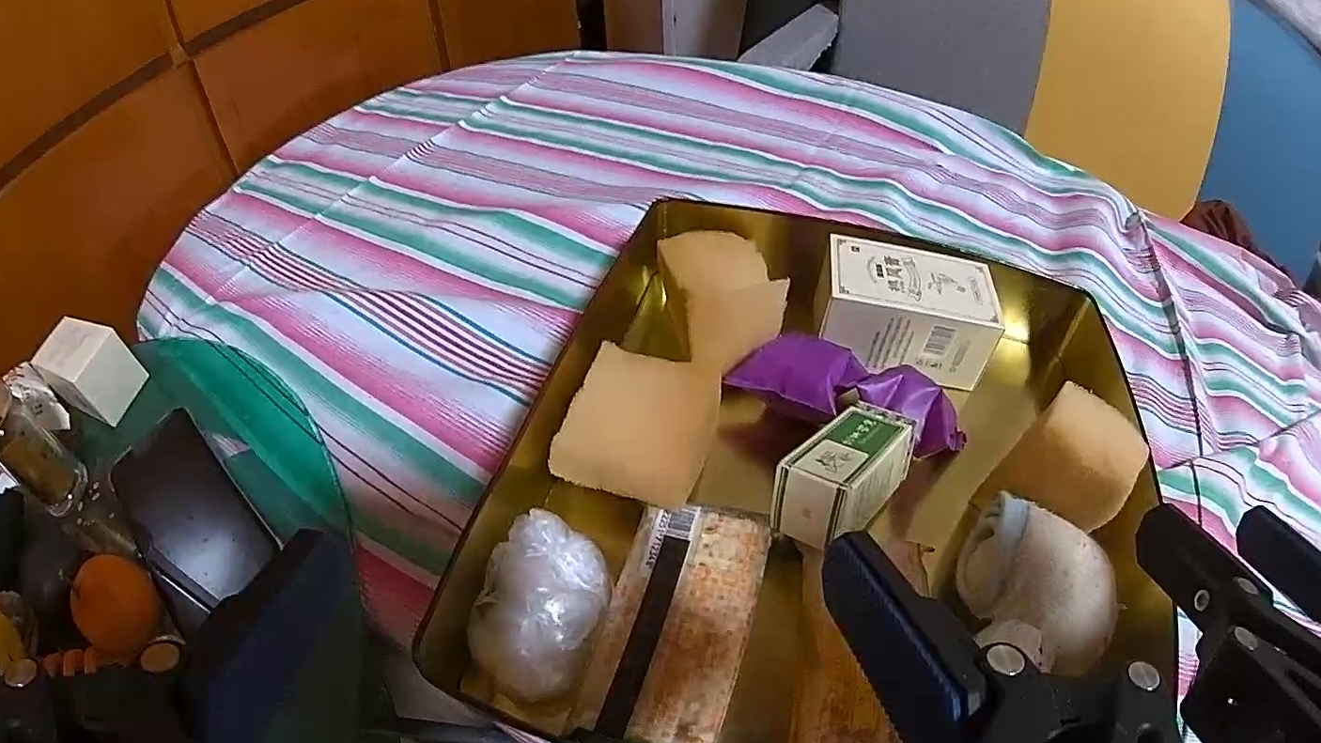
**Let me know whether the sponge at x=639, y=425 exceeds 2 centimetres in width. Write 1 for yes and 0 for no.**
1

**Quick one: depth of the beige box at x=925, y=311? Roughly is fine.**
The beige box at x=925, y=311 sits about 24 centimetres away.

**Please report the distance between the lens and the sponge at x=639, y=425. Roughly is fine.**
The sponge at x=639, y=425 sits about 22 centimetres away.

